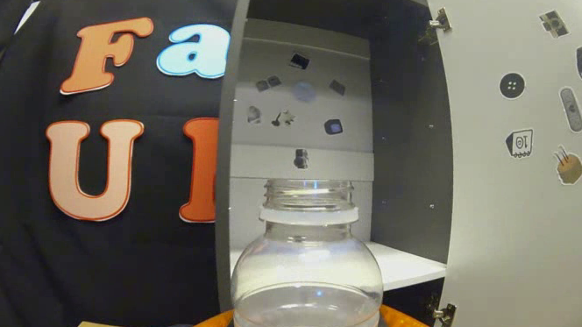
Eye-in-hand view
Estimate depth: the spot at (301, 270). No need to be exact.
4 inches
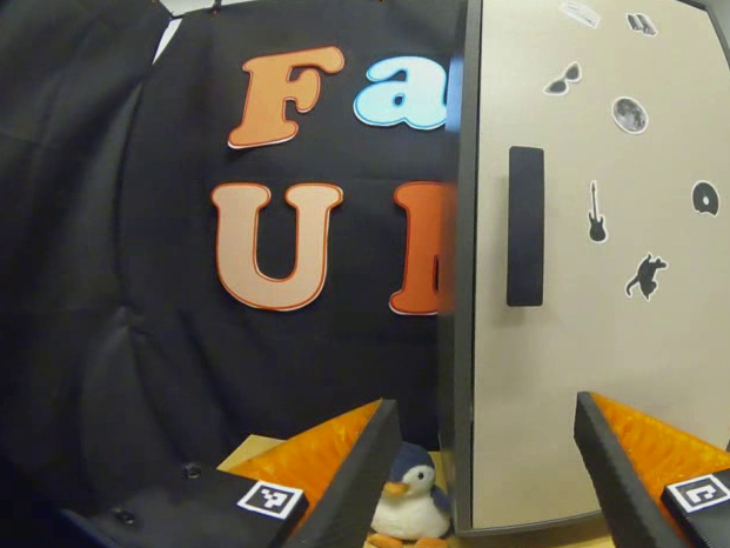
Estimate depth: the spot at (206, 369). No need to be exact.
35 inches
